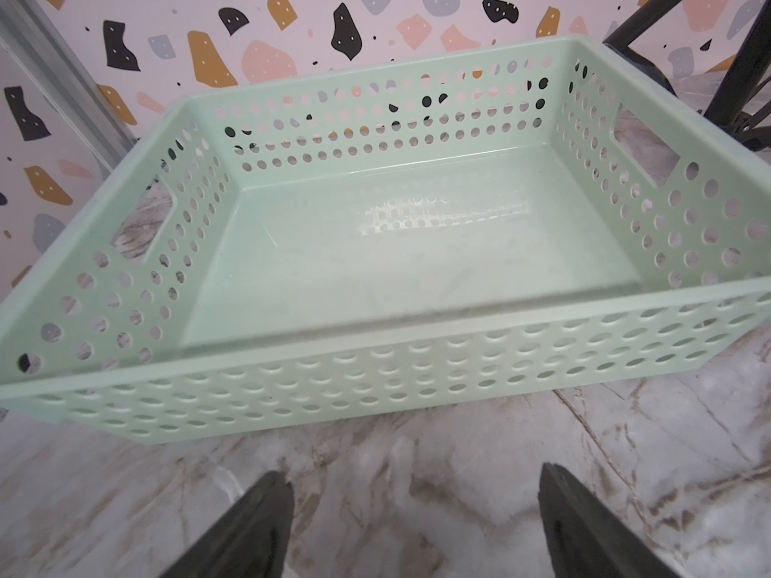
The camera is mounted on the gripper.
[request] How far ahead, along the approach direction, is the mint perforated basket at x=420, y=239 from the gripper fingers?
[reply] 7.1 in
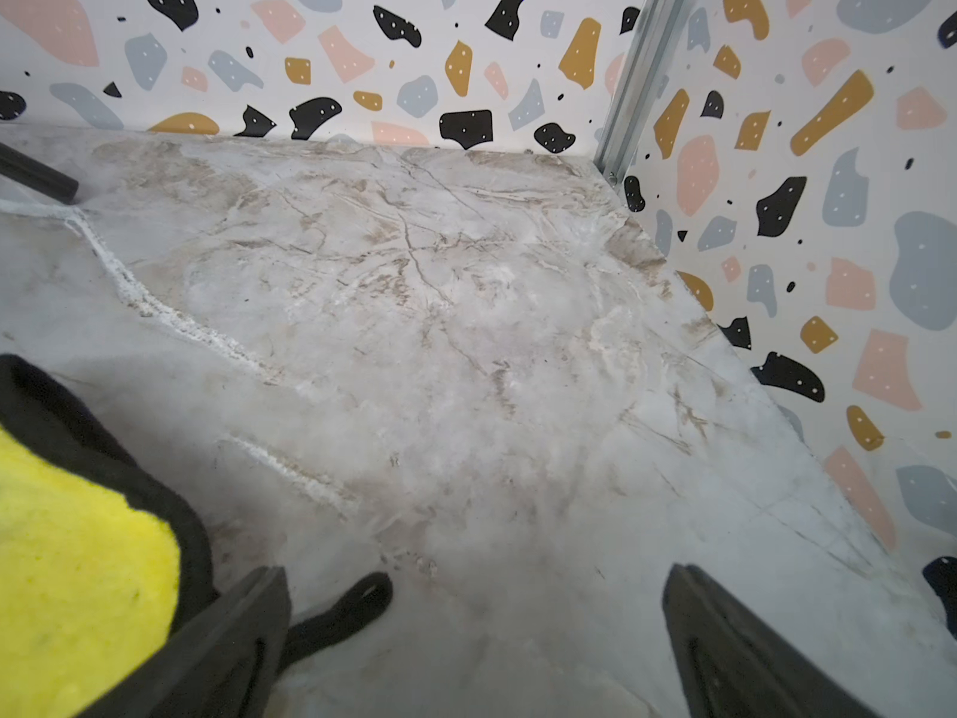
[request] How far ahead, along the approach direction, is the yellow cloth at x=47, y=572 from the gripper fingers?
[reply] 0.7 in
